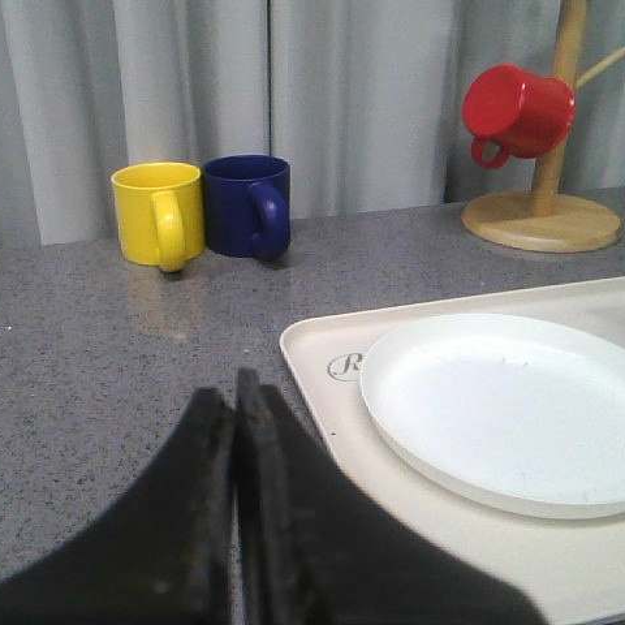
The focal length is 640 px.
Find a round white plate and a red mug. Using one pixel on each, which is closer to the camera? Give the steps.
Round white plate: at (520, 413), depth ≈ 39.7 cm
Red mug: at (516, 110), depth ≈ 55.1 cm
Comparison: 39.7 < 55.1
Answer: round white plate
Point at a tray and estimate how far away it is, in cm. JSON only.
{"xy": [583, 569], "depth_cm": 29.8}
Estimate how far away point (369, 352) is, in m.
0.438
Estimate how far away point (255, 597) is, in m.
0.085
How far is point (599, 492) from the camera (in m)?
0.335
